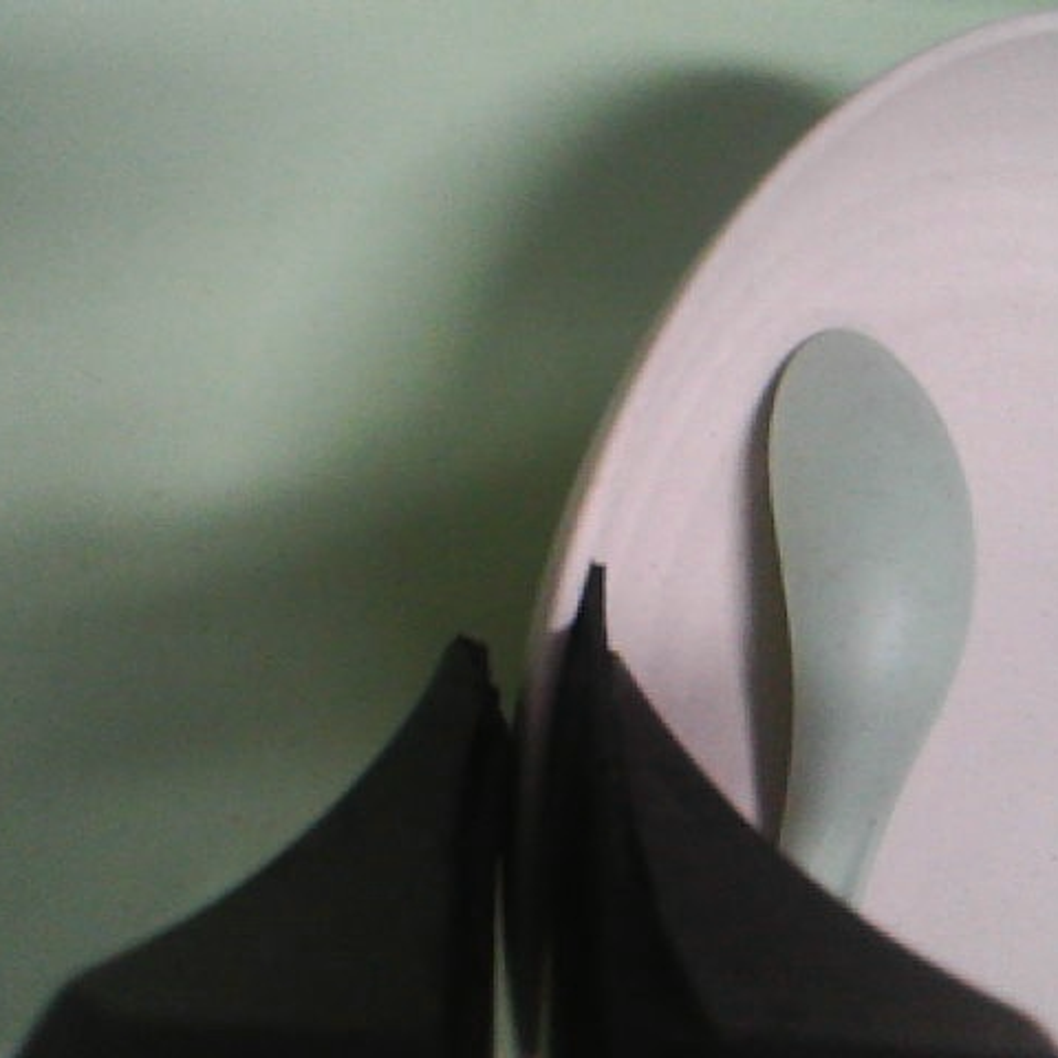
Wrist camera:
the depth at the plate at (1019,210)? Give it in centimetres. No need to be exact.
Somewhere near 19 cm.

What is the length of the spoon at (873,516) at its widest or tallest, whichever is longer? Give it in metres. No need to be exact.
I'd put the spoon at (873,516) at 0.08 m.

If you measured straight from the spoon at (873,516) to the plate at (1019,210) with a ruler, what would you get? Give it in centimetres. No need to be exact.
Just about 6 cm.

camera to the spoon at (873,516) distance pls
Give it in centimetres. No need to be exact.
17 cm.

